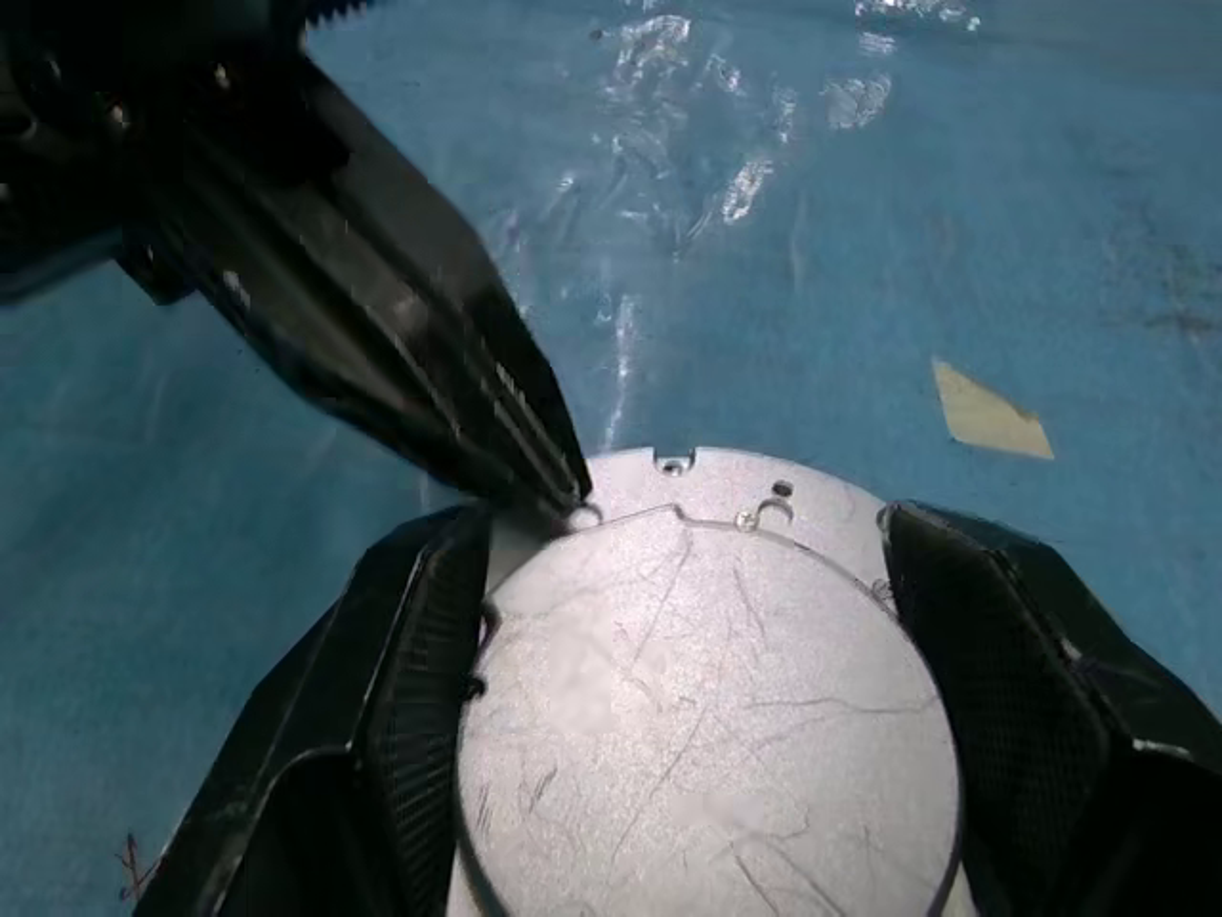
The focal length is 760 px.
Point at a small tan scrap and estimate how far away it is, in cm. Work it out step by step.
Pixel: (993, 417)
Edges: (940, 395), (1051, 458)
Size in pixels = √((1051 − 940)² + (458 − 395)²) = 128 px
Physical size ≈ 2.5 cm
Distance from the camera = focal length × physical size / size in pixels = 760 × 2.5 / 128 = 14.8 cm
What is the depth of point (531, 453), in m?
0.095
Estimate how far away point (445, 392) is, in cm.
9.1
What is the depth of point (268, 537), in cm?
12.8
